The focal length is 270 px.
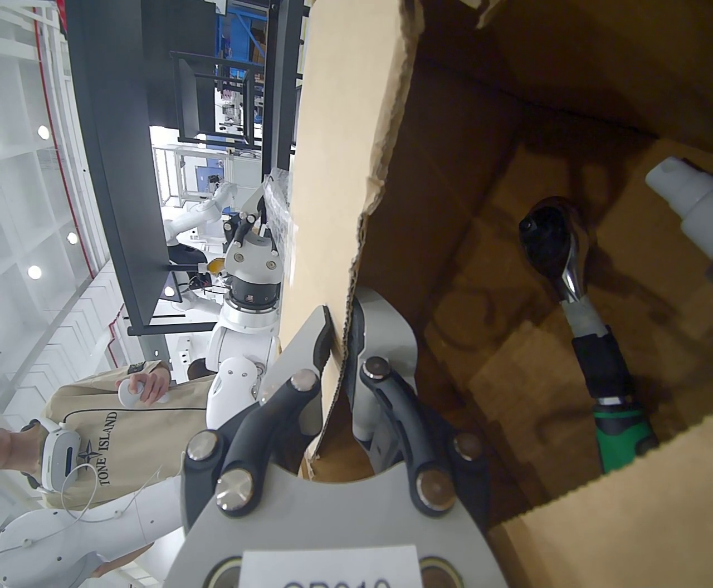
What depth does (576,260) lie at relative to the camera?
0.507ft

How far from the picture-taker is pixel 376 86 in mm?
72

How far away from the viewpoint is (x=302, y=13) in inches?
16.94

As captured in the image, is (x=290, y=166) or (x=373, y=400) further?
(x=290, y=166)

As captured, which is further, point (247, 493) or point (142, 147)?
point (142, 147)

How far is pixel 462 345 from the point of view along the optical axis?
25.0 centimetres

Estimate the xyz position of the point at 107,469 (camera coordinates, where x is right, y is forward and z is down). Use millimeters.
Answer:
(-642, 652, 488)

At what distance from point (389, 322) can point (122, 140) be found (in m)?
0.733

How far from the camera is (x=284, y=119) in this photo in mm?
512

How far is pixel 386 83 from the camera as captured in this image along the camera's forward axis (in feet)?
0.223

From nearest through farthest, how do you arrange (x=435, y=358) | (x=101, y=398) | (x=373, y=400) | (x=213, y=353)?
(x=373, y=400) < (x=435, y=358) < (x=213, y=353) < (x=101, y=398)

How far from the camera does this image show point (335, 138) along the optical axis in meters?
0.099

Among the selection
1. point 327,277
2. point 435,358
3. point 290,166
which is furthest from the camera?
point 290,166

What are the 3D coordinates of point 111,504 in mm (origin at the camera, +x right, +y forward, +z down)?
(-381, 385, 350)

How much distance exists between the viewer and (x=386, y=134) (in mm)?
72

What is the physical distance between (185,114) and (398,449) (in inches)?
63.66

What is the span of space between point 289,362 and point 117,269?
66.7cm

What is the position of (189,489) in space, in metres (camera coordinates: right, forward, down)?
(-0.038, 0.060, 0.048)

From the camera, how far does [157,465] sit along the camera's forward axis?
27.13 inches

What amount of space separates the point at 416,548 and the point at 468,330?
21.4 cm

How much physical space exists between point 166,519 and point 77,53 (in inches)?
29.68

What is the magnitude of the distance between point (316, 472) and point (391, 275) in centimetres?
15.3

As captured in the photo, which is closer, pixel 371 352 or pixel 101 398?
pixel 371 352
